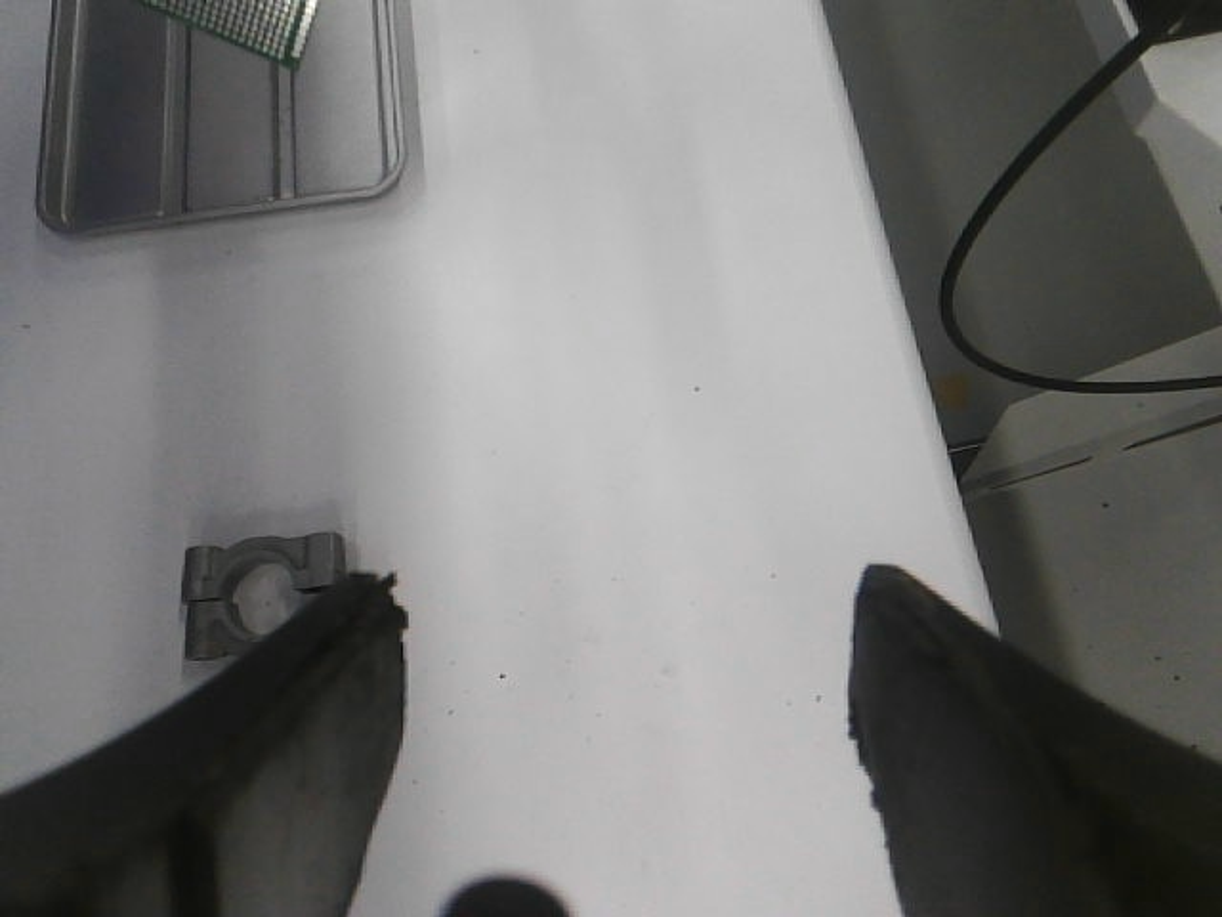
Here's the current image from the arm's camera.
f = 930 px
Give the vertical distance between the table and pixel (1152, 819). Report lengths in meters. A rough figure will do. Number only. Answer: 0.25
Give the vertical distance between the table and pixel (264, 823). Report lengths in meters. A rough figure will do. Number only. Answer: 0.24
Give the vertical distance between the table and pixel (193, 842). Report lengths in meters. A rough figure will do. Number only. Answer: 0.25
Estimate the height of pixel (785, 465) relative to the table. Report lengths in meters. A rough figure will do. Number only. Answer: 0.00
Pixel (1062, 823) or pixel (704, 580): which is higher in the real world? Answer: pixel (1062, 823)
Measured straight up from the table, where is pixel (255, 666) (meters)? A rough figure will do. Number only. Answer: 0.23
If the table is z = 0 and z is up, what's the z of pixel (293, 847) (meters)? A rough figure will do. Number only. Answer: 0.23
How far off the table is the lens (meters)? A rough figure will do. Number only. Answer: 0.32
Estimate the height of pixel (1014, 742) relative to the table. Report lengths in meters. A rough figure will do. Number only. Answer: 0.24
